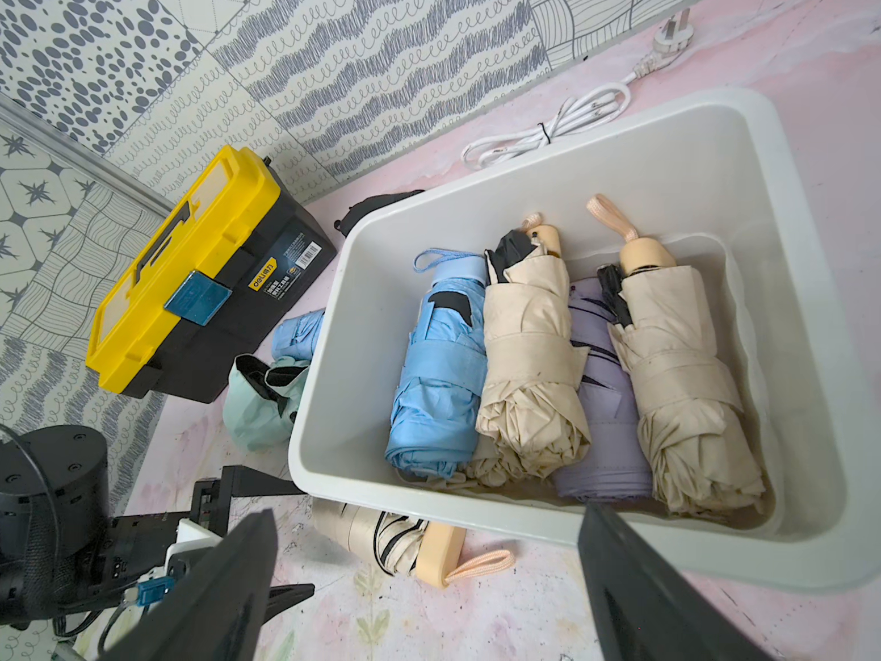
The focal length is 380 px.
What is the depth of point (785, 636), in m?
0.207
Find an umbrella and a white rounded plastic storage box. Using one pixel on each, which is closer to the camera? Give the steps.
Umbrella: at (707, 475), depth: about 19.8 cm
White rounded plastic storage box: at (691, 165), depth: about 23.0 cm
Comparison: 19.8 < 23.0
Answer: umbrella
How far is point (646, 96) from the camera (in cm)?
40.4
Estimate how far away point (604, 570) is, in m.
0.084
